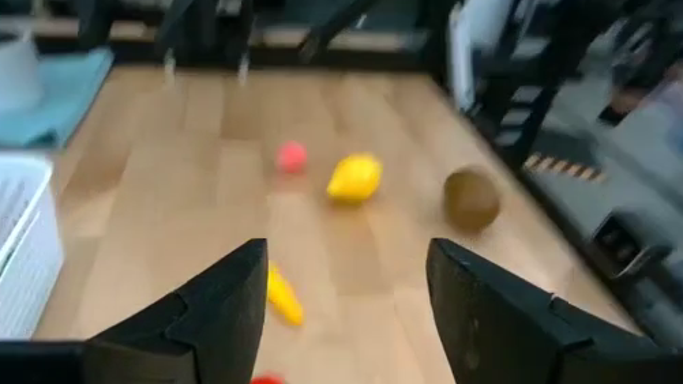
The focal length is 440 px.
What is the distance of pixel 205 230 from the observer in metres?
0.38

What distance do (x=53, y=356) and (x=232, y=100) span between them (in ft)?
1.88

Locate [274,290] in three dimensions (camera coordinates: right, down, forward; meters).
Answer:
(-0.050, 0.073, 0.326)

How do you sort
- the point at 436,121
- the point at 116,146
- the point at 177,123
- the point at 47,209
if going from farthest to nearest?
the point at 436,121
the point at 177,123
the point at 116,146
the point at 47,209

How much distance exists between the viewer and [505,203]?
478 mm

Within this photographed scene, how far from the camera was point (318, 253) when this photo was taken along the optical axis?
0.38 meters

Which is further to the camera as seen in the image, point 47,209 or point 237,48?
point 237,48

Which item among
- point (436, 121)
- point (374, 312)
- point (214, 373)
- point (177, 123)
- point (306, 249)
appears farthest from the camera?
point (436, 121)

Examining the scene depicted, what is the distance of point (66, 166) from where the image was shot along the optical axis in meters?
0.42

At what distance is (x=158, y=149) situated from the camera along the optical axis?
464 millimetres

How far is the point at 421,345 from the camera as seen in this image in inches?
12.51

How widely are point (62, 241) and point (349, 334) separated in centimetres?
24.0

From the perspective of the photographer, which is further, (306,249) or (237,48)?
(237,48)

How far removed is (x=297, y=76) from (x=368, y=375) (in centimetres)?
48.0

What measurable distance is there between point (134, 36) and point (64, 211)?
1.328 ft

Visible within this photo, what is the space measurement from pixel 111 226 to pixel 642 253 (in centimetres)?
43.9

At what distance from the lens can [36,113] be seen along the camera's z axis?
18.49 inches

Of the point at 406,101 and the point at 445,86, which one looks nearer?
the point at 406,101

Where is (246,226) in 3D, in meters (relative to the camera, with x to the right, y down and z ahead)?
(-0.086, 0.031, 0.390)

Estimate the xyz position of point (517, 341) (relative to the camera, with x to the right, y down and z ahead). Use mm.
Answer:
(27, 23, 70)

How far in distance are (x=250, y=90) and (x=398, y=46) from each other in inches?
10.98

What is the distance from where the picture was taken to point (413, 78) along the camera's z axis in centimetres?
72.4

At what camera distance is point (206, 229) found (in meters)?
0.38
